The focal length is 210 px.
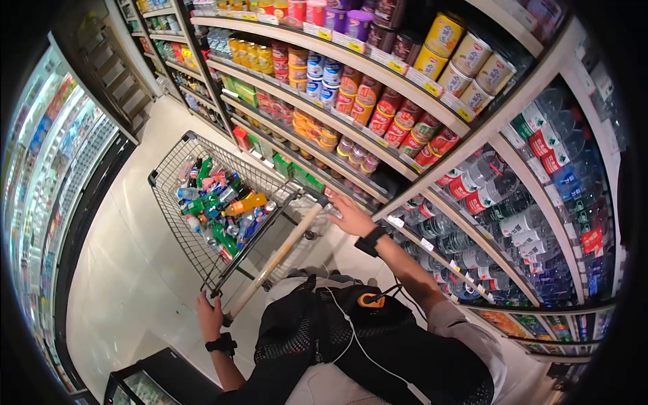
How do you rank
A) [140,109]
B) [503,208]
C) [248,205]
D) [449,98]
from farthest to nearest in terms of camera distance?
1. [140,109]
2. [248,205]
3. [503,208]
4. [449,98]

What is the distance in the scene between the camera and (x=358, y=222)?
514 mm

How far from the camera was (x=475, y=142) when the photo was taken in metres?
0.336

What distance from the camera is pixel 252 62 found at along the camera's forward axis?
0.692 meters

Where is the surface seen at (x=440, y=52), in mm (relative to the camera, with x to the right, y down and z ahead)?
(262, -312, 300)

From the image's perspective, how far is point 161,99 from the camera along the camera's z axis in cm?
162.4

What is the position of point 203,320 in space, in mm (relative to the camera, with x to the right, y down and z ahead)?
(-291, 310, 401)

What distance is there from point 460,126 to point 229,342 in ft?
2.588

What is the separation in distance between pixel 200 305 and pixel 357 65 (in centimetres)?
75.5

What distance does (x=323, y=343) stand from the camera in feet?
0.775

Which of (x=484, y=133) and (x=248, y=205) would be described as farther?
(x=248, y=205)

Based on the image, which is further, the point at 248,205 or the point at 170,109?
the point at 170,109

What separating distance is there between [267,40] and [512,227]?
1.105 m

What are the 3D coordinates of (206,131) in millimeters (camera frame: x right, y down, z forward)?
(-1046, -638, 1684)

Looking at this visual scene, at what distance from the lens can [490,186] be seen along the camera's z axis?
498 millimetres

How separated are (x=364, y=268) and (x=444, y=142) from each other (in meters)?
1.132

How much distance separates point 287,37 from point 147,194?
5.520ft

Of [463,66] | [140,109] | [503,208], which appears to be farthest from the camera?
[140,109]

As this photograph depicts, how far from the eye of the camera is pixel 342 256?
145.3 centimetres

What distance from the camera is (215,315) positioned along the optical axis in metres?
0.424

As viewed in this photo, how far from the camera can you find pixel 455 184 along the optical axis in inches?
23.06

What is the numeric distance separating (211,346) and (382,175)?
0.908 metres
